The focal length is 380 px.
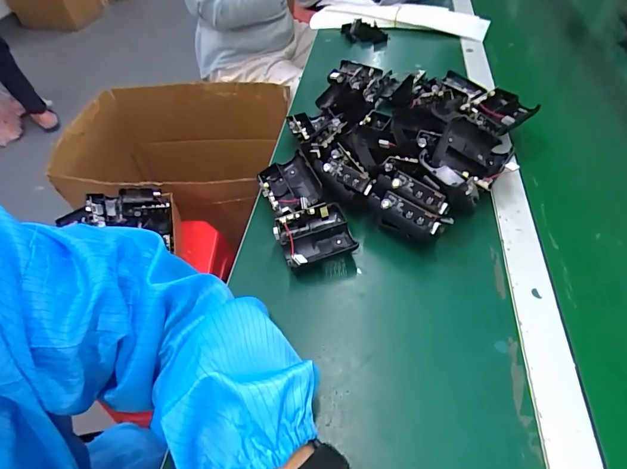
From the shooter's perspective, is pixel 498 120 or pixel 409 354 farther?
pixel 498 120

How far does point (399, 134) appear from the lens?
478mm

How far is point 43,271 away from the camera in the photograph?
0.25m

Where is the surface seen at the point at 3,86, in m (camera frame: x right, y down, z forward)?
(-1.595, -0.765, 1.964)

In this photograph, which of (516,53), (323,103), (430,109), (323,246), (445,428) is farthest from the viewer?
(516,53)

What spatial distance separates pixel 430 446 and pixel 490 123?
1.265ft

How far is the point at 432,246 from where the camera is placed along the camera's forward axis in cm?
43.1

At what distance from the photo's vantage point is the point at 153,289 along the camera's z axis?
0.28 metres

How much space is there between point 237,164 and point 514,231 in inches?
41.44

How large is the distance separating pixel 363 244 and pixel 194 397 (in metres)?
0.26

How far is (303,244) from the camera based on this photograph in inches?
16.61

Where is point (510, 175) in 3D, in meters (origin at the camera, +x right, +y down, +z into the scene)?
(0.265, -0.079, 0.513)

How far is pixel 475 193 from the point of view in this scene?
0.46 meters

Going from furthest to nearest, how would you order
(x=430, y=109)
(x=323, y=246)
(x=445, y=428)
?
(x=430, y=109) → (x=323, y=246) → (x=445, y=428)

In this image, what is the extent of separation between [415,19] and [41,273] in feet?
2.73

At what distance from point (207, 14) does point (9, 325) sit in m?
1.04

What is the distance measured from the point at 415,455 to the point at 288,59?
3.658 feet

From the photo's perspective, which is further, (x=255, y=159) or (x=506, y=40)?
(x=255, y=159)

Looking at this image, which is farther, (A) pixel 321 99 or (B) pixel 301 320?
(A) pixel 321 99

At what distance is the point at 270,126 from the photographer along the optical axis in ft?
3.79

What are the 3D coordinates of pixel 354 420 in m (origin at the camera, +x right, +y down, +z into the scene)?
(0.035, 0.159, 0.326)

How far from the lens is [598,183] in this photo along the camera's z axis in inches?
24.36

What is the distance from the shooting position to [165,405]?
0.790 feet
